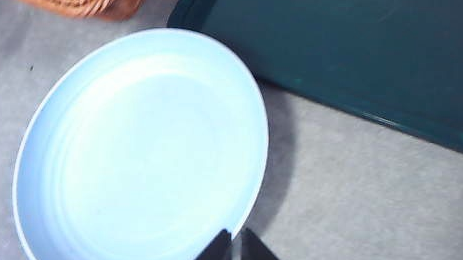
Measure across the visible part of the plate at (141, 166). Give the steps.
True size ≈ 19.5 cm
Edges: (25, 252), (251, 75)
Apparent size = sqrt((251 - 25)^2 + (252 - 75)^2) = 287 px
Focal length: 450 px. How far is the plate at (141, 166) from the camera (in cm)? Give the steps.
Distance from the camera = focal length * true size / apparent size = 450 * 19.5 / 287 = 30.6 cm
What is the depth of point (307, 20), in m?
0.328
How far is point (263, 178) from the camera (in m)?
0.299
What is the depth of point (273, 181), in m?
0.296
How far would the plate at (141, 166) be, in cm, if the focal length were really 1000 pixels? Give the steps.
Distance from the camera = focal length * true size / apparent size = 1000 * 19.5 / 287 = 67.9 cm
